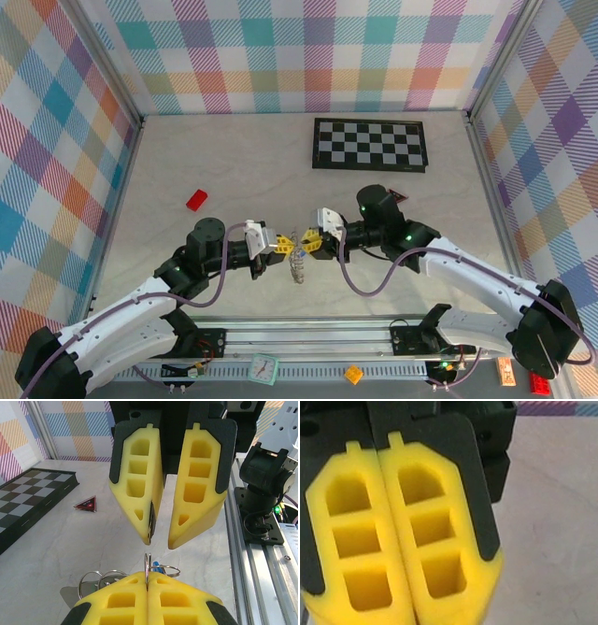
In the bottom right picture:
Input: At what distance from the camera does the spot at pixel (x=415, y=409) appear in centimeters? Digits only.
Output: 12.1
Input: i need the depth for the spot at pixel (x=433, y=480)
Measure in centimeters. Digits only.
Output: 11.7
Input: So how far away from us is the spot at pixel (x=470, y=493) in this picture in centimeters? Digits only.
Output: 11.6
